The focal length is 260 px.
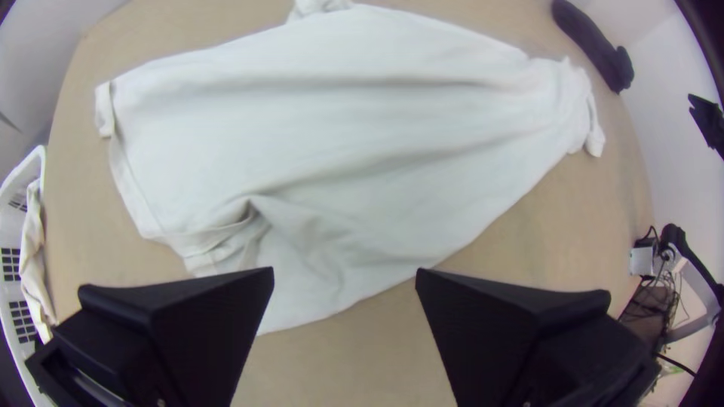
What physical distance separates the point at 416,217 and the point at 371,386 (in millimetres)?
153

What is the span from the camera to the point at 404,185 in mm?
213

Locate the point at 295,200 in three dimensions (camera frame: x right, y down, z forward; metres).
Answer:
(-0.038, -0.006, 0.201)

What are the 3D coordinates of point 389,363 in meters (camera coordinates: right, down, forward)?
(0.039, 0.133, 0.191)

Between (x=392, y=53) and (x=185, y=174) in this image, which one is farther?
(x=392, y=53)

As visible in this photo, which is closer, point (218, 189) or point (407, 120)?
point (218, 189)

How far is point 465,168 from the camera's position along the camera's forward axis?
223 mm

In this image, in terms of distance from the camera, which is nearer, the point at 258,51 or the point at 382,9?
the point at 258,51

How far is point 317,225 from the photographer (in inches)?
7.91

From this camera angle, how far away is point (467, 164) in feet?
0.735

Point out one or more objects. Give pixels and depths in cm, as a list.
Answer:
- shirt (340, 142): 21.2 cm

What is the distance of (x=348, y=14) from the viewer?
0.235 metres

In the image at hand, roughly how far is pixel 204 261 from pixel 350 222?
0.407 ft

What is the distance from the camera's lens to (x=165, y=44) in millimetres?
208

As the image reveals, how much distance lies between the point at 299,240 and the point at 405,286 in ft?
0.307

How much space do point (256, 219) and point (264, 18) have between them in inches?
8.84

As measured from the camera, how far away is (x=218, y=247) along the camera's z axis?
190 mm

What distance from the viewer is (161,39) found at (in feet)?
0.683
